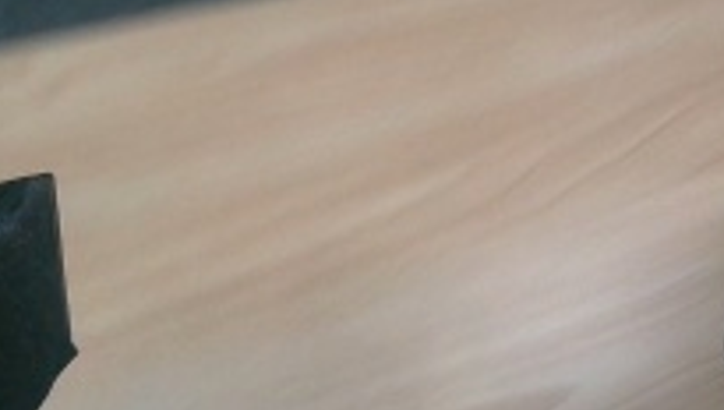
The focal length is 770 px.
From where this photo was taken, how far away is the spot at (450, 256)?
243 mm
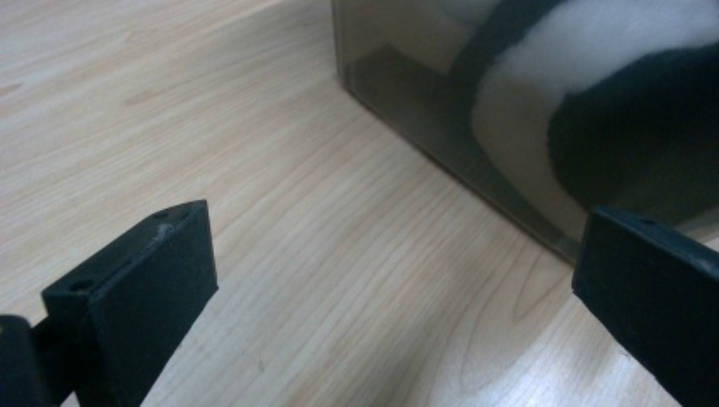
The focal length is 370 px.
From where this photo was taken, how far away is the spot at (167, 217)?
79 mm
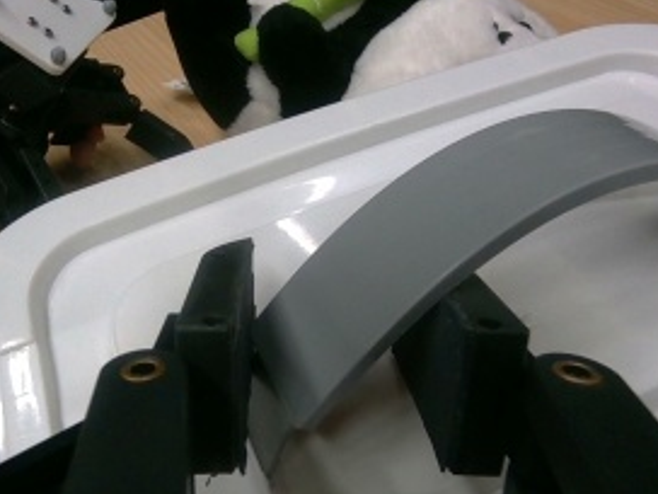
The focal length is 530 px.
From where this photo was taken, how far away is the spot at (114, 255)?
164 mm
